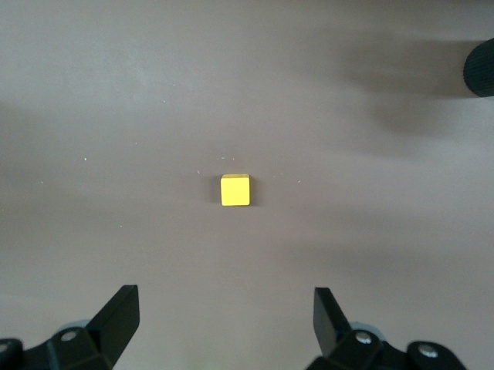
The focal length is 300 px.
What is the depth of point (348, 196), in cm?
56.8
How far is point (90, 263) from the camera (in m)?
0.607
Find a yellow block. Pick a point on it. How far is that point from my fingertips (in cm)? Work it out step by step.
Where the fingertips would meet: pixel (229, 294), depth: about 16.4 cm
Yellow block: pixel (235, 185), depth: about 51.8 cm
Ahead = object depth - fingertip depth = 51.8 - 16.4 = 35.4 cm
Right of the fingertips: about -1.2 cm
Down from the fingertips: about -6.1 cm
Straight-line distance = sqrt(ahead^2 + right^2 + down^2) = sqrt(35.4^2 + (-1.2)^2 + (-6.1)^2) = 35.9 cm
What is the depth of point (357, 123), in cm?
54.4
